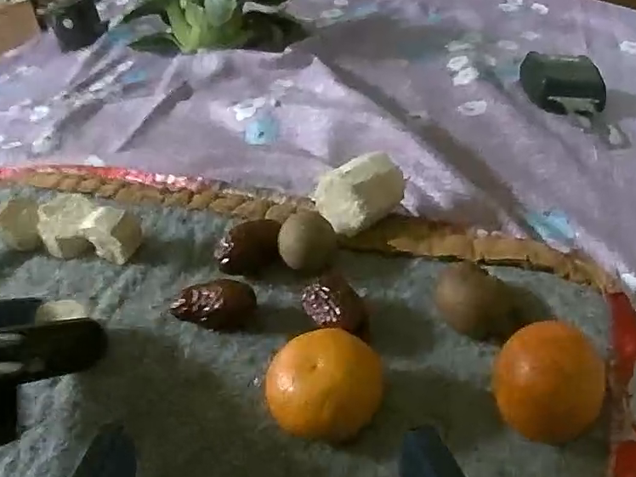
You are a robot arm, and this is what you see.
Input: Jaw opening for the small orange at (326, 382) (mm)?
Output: Approx. 34 mm.
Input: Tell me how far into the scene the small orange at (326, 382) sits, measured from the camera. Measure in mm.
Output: Approx. 140 mm.
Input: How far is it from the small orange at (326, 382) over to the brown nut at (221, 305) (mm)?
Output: Approx. 60 mm.
